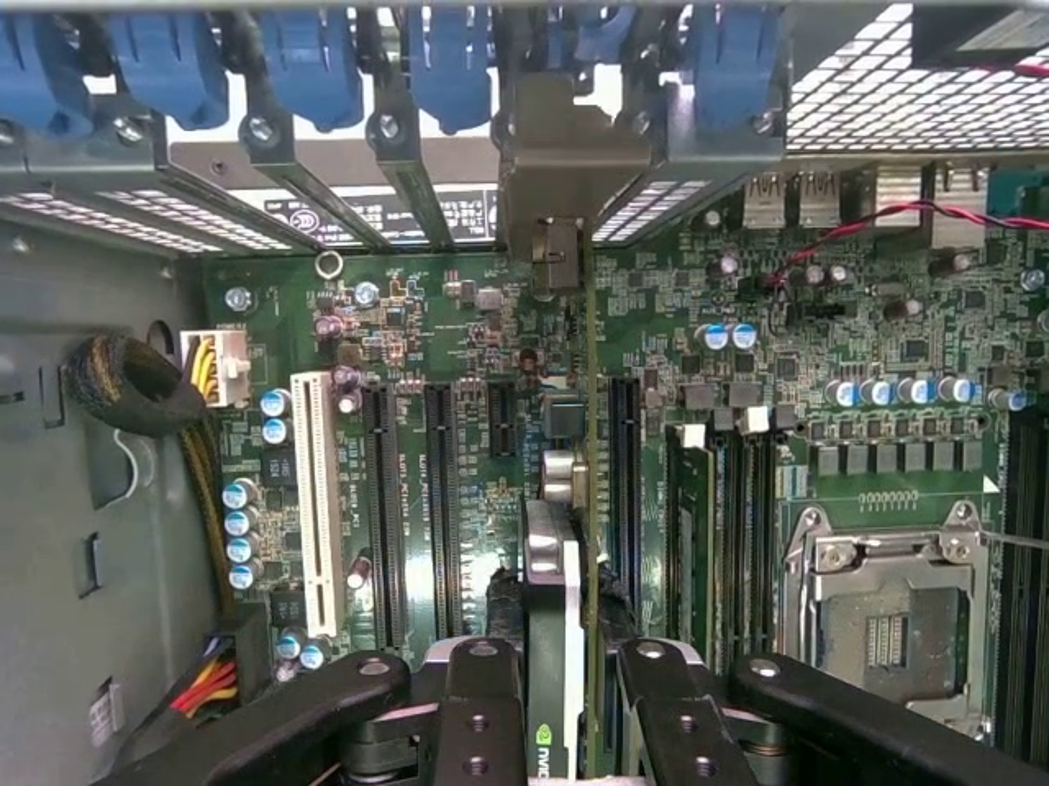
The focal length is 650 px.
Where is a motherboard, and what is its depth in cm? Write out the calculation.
Location: (799, 442)
Endpoints: (223, 463), (1008, 484)
Size in pixels = √((1008 − 223)² + (484 − 463)²) = 785 px
Physical size ≈ 27.5 cm
Depth = focal length × physical size ÷ size in pixels = 650 × 27.5 ÷ 785 = 22.8 cm
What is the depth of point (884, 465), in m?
0.22
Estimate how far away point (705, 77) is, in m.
0.09
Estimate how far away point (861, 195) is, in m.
0.20
